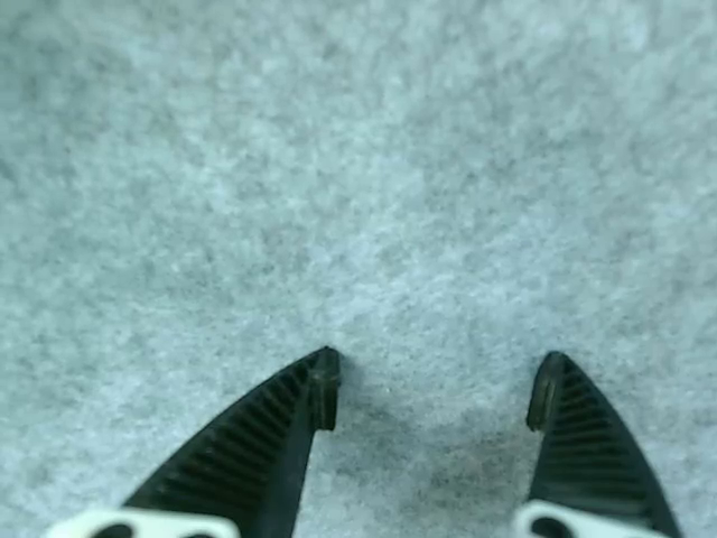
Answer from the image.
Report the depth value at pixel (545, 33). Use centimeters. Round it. 8 cm
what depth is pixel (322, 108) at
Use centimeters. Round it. 9 cm
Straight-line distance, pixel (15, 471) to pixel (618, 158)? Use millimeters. 161 mm
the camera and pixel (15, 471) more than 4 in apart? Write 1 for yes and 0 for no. 1
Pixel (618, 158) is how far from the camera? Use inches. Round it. 4 in
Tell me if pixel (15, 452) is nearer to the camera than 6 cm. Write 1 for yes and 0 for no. 0
